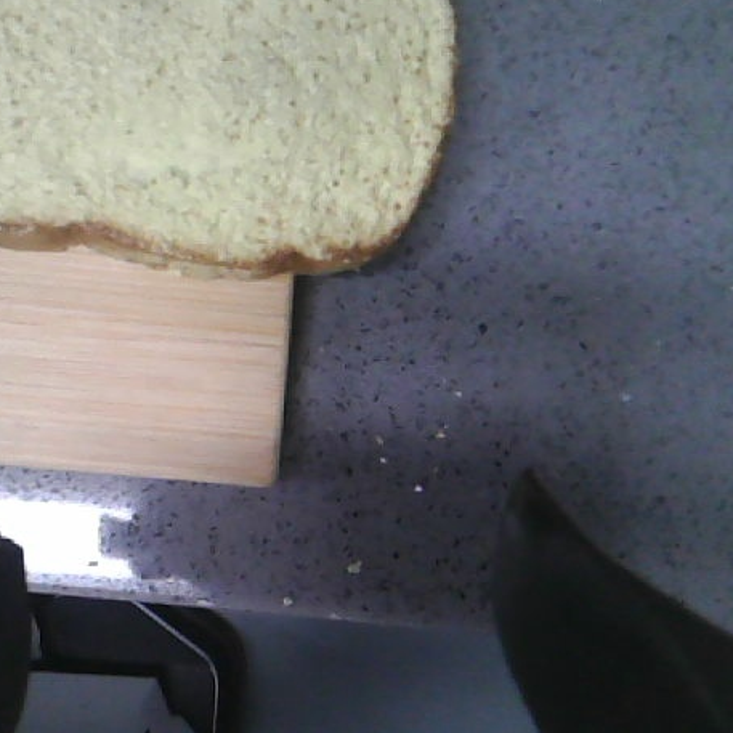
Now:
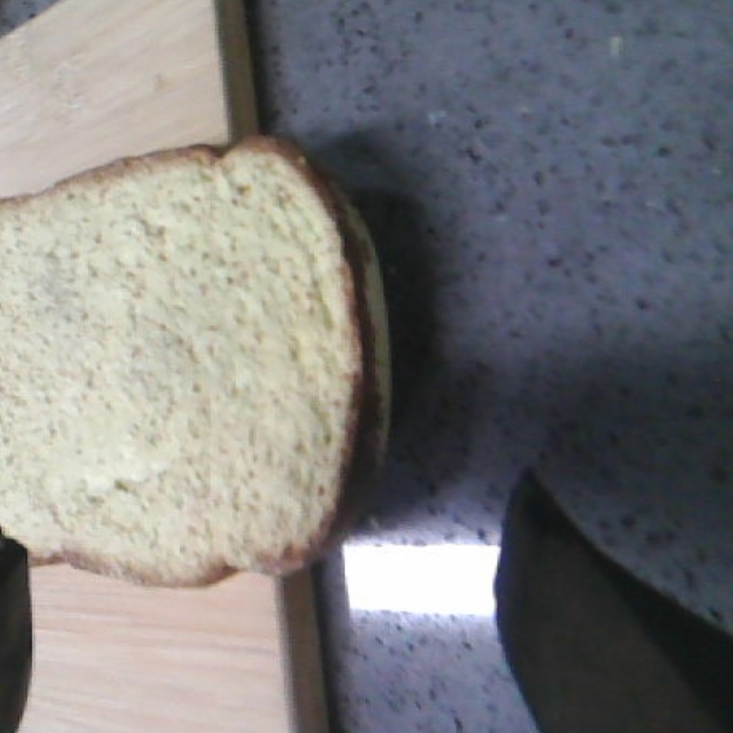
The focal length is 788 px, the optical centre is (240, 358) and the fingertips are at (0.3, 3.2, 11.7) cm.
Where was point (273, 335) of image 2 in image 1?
[381, 80]
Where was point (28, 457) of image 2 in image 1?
[47, 125]
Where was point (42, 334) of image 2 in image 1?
[100, 10]
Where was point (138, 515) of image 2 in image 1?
[199, 201]
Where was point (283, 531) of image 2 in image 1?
[356, 232]
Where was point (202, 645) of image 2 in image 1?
[197, 339]
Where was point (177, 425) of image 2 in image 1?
[264, 130]
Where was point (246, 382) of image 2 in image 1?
[346, 110]
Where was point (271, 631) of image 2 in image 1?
[279, 329]
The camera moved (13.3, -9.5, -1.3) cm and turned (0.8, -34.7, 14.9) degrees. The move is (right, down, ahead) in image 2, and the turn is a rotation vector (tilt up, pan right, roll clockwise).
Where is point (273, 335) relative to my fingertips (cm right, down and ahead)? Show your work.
Same point in image 1: (381, 80)
Lens distortion: small
Corrected for the turn = (381, 80) rotated by (-0.8, 34.7, -14.9) degrees = (890, -110)
Shift in x = 890 - 273 = 617 px
Pixels from centre = 890 - 240 = 650 px
Depth = (focal length * move right - pixels from centre * move ahead) / shift = (788 * 13.3 - 650 * (-1.3)) / 617 = (10480.4 - (-845)) / 617 = 11325.4 / 617 = 18.4 cm
Right of the camera = (x - centre x) * depth / focal length = (273 - 240) * 18.4 / 788 = 0.8 cm
Down from the camera = (y - centre y) * depth / focal length = (335 - 358) * 18.4 / 788 = -0.5 cm
From the fingertips = (right, down, depth) - fingertips = (0.8, -0.5, 18.4) - (0.3, 3.2, 11.7) = (0.5, -3.7, 6.7) cm
Between the fingers? no
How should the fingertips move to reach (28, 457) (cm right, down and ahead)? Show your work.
Same point in image 1: (47, 125)
Lens distortion: small
Corrected for the turn = (47, 125) rotated by (-0.8, 34.7, -14.9) degrees = (480, 127)
Shift in x = 480 - 28 = 452 px
Pixels from centre = 480 - 240 = 240 px
Depth = (focal length * move right - pixels from centre * move ahead) / shift = (788 * 13.3 - 240 * (-1.3)) / 452 = (10480.4 - (-312)) / 452 = 10792.4 / 452 = 23.9 cm
Right of the camera = (x - centre x) * depth / focal length = (28 - 240) * 23.9 / 788 = -6.4 cm
Down from the camera = (y - centre y) * depth / focal length = (457 - 358) * 23.9 / 788 = 3.0 cm
From the fingertips = (right, down, depth) - fingertips = (-6.4, 3.0, 23.9) - (0.3, 3.2, 11.7) = (-6.7, -0.2, 12.2) cm
Between the fingers? no
